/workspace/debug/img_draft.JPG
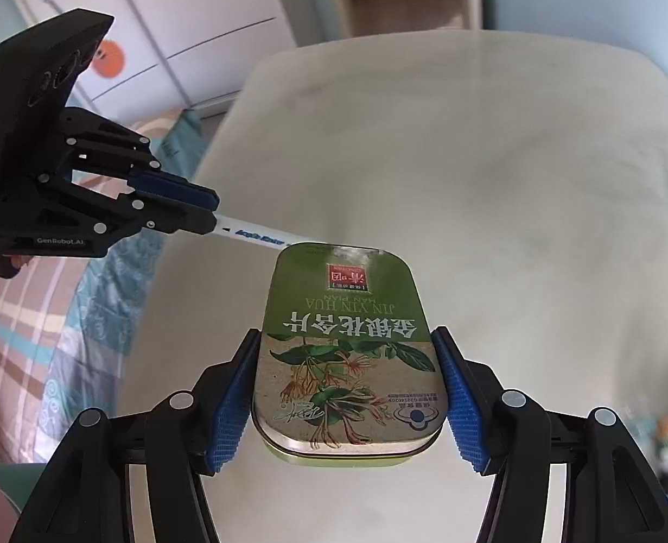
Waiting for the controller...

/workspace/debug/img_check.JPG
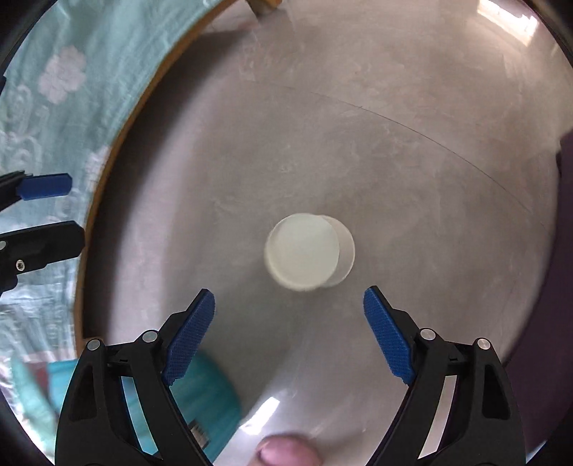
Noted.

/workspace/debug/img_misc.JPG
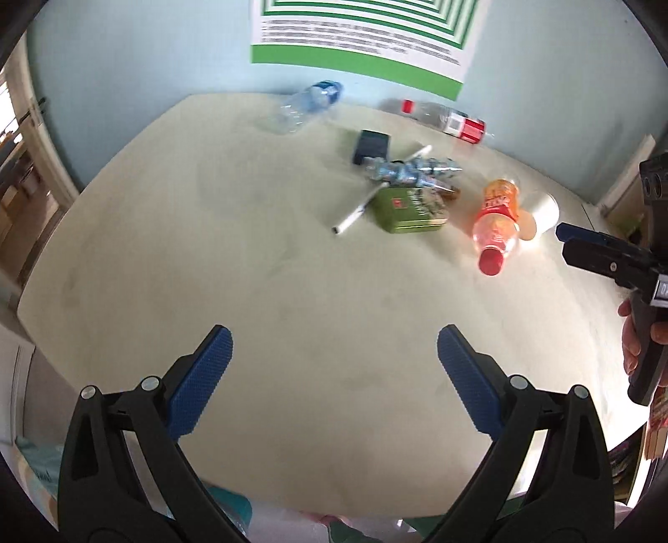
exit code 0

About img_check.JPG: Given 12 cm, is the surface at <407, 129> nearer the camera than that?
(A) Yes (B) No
B

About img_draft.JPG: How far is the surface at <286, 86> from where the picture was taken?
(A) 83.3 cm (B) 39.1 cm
B

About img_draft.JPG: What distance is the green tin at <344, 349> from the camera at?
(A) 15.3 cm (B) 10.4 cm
B

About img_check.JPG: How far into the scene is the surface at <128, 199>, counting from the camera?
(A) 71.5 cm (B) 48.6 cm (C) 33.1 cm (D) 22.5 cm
C

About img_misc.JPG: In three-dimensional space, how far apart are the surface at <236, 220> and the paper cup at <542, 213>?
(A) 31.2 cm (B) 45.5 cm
B

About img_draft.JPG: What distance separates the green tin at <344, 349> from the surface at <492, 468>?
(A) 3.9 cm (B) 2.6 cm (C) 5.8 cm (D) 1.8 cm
C

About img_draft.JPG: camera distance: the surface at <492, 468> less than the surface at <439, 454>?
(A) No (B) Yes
B

